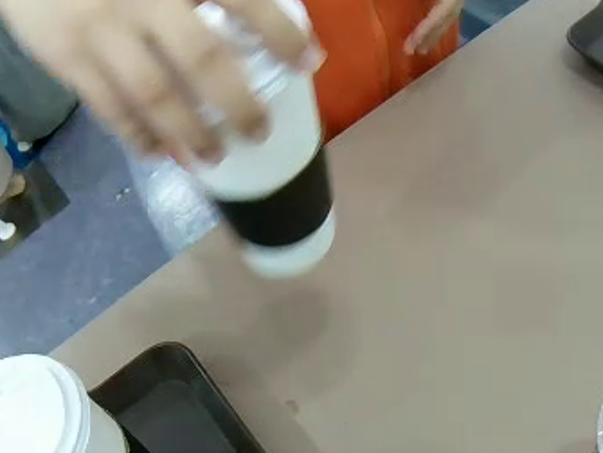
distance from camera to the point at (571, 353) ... 45.9 centimetres
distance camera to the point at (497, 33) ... 66.5 centimetres
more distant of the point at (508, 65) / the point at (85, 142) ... The point at (85, 142)
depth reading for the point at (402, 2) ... 63.4 centimetres
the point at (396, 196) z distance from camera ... 57.3 centimetres
